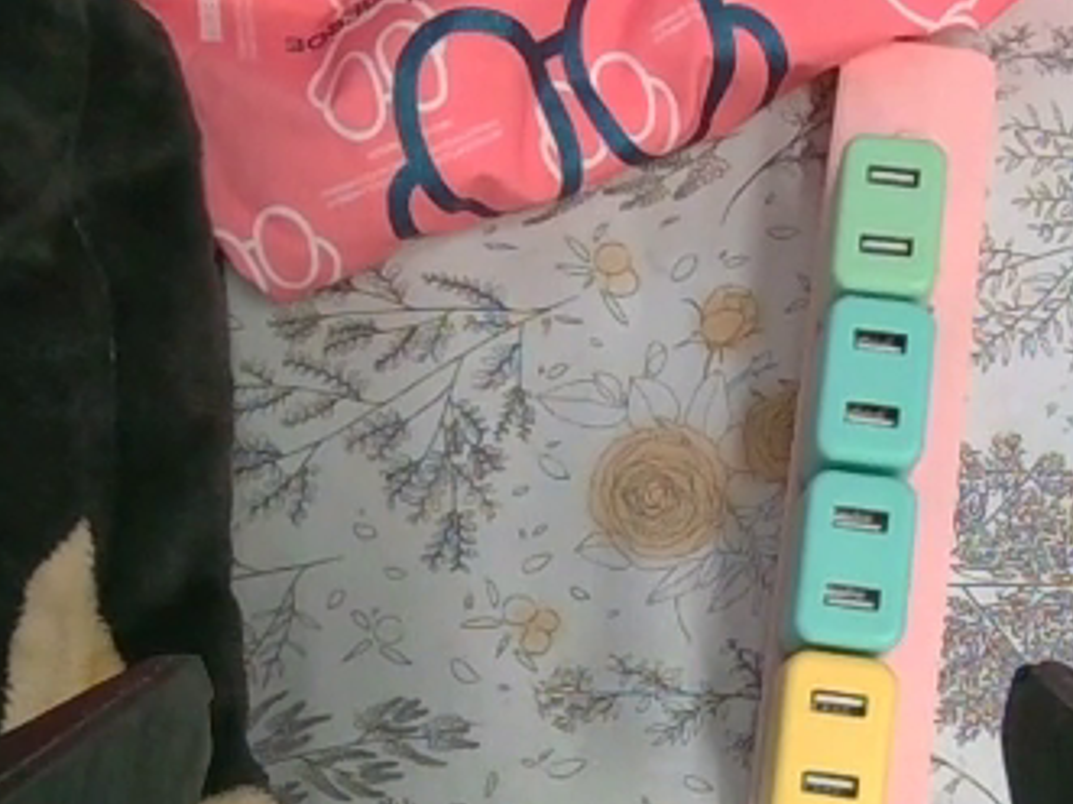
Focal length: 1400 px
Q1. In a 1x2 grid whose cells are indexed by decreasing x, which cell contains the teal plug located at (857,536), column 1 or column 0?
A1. column 0

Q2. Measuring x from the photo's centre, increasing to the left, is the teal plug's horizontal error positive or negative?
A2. negative

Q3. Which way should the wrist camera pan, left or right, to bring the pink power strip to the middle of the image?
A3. right

